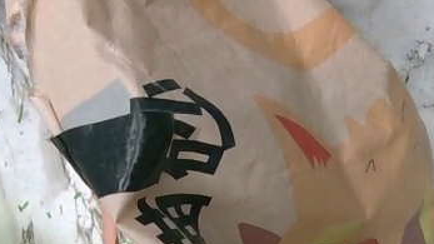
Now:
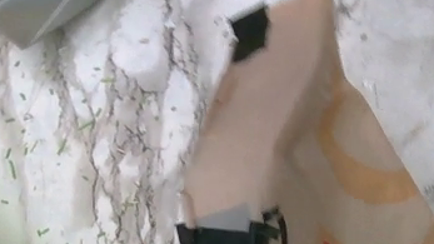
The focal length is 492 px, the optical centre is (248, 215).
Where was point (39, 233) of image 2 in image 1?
[20, 208]
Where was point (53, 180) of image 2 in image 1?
[20, 151]
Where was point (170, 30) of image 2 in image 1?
out of view
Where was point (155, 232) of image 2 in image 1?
hidden
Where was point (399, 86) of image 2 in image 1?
out of view
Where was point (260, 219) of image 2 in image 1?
moved
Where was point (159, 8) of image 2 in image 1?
out of view
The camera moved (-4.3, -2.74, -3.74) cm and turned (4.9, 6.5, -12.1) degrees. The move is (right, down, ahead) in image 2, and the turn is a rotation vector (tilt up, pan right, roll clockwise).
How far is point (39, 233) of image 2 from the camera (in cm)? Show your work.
Match in image 1: (20, 208)
Lens distortion: small
Corrected for the turn = (20, 208) rotated by (-4.9, -6.5, 12.1) degrees = (-48, 194)
Parallax in x = -48 - 39 = -87 px
Pixels from centre = -48 - 248 = -296 px
Depth = (focal length * move right - pixels from centre * move ahead) / parallax = (492 * (-4.3) - (-296) * (-3.74)) / (-87) = (-2115.6 - 1107.04) / (-87) = -3222.64 / (-87) = 37.0 cm
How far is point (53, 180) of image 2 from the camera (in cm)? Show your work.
Match in image 1: (20, 151)
Lens distortion: small
Corrected for the turn = (20, 151) rotated by (-4.9, -6.5, 12.1) degrees = (-33, 136)
Parallax in x = -33 - 53 = -86 px
Pixels from centre = -33 - 248 = -281 px
Depth = (focal length * move right - pixels from centre * move ahead) / parallax = (492 * (-4.3) - (-281) * (-3.74)) / (-86) = (-2115.6 - 1050.94) / (-86) = -3166.54 / (-86) = 36.8 cm
